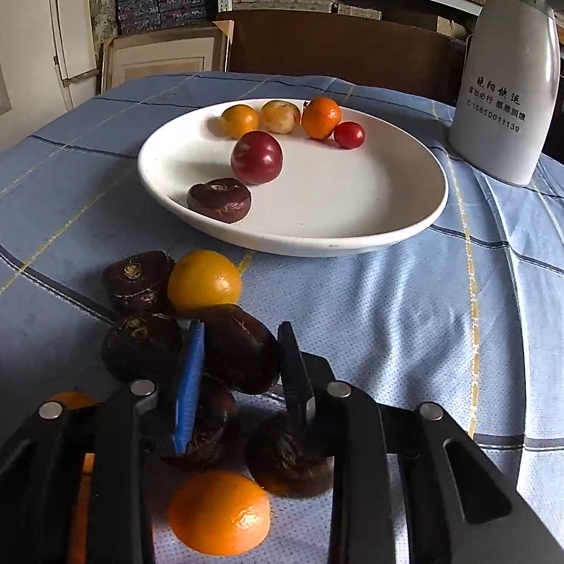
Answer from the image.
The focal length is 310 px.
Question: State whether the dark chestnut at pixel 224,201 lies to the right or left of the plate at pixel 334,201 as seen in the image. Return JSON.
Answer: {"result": "left"}

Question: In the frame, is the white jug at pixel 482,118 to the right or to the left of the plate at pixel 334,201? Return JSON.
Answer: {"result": "right"}

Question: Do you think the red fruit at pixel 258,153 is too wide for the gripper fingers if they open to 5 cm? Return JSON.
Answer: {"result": false}

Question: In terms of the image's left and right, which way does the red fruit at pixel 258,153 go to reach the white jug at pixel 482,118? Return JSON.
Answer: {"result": "right"}

